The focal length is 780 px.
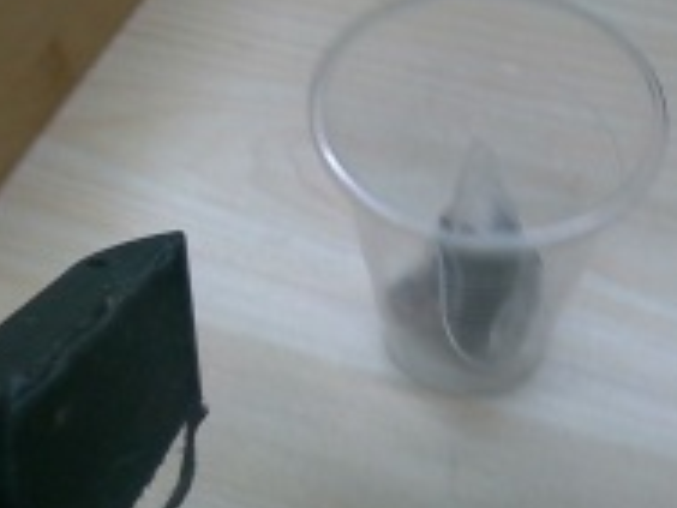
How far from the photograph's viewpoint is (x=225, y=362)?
228mm

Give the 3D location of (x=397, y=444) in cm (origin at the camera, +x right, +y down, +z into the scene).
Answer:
(1.6, 5.1, 21.1)

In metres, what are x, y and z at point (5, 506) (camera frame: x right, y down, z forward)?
(-0.025, 0.019, 0.066)

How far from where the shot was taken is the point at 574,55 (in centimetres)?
15.4

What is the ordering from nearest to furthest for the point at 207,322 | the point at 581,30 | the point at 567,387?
the point at 581,30
the point at 567,387
the point at 207,322

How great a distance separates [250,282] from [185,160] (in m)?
0.055

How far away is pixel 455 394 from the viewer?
0.710ft

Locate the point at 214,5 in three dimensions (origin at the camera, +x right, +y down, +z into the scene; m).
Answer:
(-0.048, -0.098, 0.312)

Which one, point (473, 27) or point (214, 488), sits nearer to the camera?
point (473, 27)

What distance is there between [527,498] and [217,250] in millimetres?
118

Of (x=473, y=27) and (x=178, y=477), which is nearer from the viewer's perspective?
(x=473, y=27)

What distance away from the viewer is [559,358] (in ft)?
0.721

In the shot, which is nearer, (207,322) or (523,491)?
(523,491)

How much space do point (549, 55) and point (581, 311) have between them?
0.314ft

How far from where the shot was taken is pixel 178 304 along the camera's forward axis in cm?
9.2

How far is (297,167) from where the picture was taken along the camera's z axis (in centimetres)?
26.5

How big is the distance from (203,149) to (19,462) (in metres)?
0.214

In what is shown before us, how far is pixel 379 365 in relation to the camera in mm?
224

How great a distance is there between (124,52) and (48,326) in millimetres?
245

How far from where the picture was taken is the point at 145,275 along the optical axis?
8.5 centimetres

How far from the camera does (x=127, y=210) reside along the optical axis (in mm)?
260

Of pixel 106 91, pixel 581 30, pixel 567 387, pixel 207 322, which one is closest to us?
pixel 581 30

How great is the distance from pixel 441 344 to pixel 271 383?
58 mm
